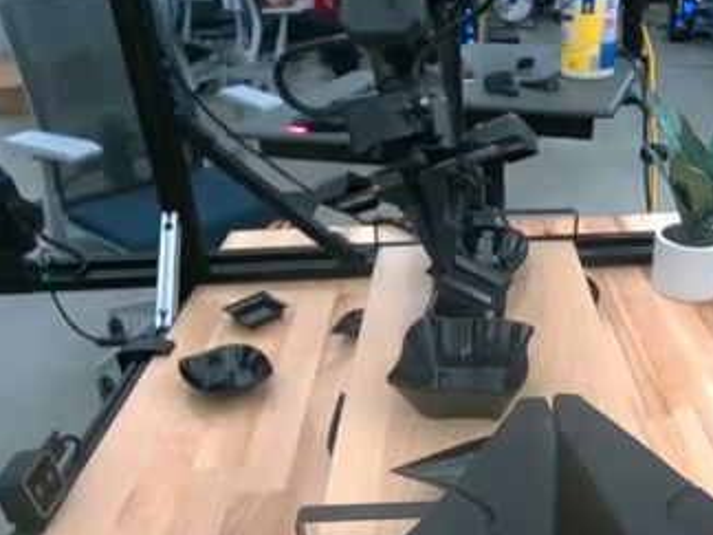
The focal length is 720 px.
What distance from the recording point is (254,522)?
24.01 inches

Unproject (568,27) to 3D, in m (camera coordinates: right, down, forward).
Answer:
(0.405, -0.457, 1.330)

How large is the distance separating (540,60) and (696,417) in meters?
0.98

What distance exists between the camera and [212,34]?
16.648 ft

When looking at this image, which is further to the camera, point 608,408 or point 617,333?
point 617,333

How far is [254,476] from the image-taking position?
66.1cm

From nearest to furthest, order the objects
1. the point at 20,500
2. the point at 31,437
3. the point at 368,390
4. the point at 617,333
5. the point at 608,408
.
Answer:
the point at 608,408, the point at 368,390, the point at 20,500, the point at 617,333, the point at 31,437

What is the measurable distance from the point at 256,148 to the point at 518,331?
1053mm

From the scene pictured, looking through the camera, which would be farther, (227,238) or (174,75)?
(227,238)

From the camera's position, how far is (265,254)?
3.491ft

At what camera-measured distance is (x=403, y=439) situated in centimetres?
45.4

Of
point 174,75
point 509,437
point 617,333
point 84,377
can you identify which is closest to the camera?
point 509,437

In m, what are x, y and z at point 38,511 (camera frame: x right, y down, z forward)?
(-0.256, 0.202, 0.628)

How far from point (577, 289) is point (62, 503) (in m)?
0.49

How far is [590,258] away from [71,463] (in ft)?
2.21

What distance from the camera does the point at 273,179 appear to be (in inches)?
41.28

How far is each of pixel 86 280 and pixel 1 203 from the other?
0.456 ft

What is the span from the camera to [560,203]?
3.12 meters

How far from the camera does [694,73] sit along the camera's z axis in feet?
17.03

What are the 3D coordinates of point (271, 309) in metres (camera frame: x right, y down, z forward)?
(-0.101, 0.053, 0.923)

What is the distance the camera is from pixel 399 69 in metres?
0.55

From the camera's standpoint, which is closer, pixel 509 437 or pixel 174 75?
pixel 509 437

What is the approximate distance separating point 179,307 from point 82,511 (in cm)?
35.7
